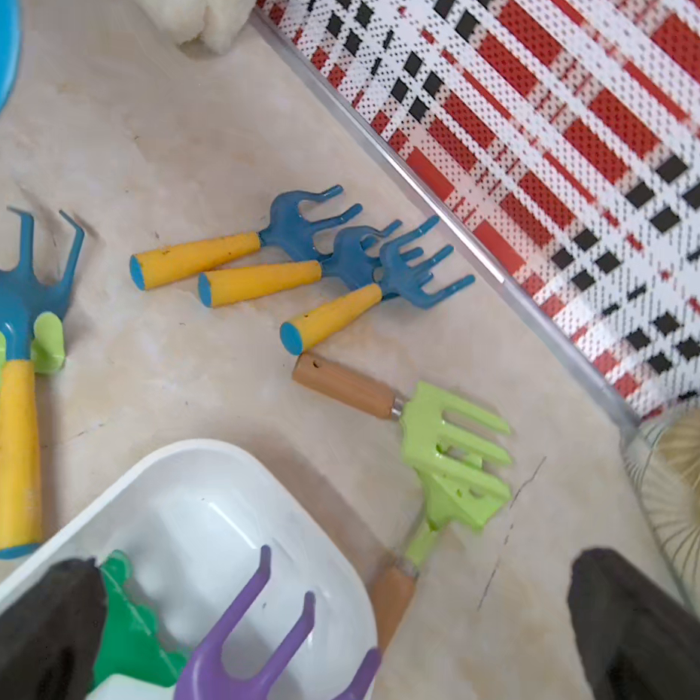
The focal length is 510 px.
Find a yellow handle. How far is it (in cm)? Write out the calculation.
Location: (164, 265)
Edges: (131, 274), (260, 243)
Size in pixels = √((260 − 131)² + (274 − 243)²) = 133 px
Actual size ≈ 10.5 cm
Depth = focal length × actual size / size in pixels = 510 × 10.5 / 133 = 40.3 cm
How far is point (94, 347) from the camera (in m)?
0.352
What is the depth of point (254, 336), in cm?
40.4
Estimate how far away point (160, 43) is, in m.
0.520
